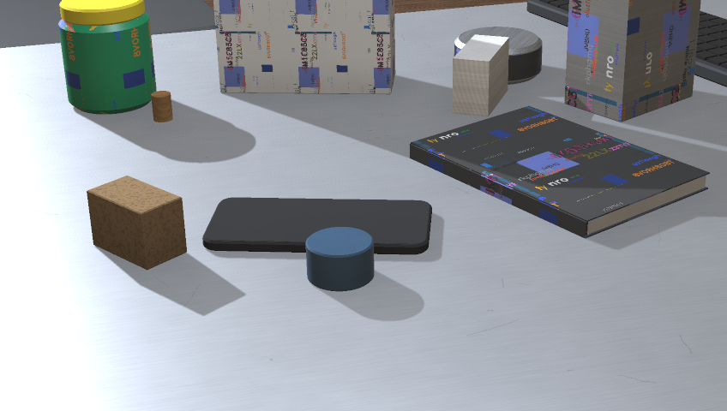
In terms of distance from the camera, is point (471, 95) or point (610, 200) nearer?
point (610, 200)

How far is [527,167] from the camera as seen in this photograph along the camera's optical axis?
0.958 meters

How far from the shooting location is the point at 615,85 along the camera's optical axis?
42.17 inches

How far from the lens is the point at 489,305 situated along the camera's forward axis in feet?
2.589

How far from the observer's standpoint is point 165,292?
81.6 centimetres

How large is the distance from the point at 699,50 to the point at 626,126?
7.33 inches

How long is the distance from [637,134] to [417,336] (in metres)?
0.387

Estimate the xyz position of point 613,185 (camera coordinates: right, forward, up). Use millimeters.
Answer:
(187, 923, 15)

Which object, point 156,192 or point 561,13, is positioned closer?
point 156,192

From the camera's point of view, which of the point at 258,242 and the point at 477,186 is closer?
the point at 258,242

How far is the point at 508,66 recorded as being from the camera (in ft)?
3.826

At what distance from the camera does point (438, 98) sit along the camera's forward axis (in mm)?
1149

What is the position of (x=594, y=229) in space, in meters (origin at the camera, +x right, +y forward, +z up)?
(0.164, 0.880, -0.017)

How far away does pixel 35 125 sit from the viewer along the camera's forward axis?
1.108 metres

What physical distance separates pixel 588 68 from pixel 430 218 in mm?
279

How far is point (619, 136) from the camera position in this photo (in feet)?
3.444

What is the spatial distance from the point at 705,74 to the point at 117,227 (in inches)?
23.91
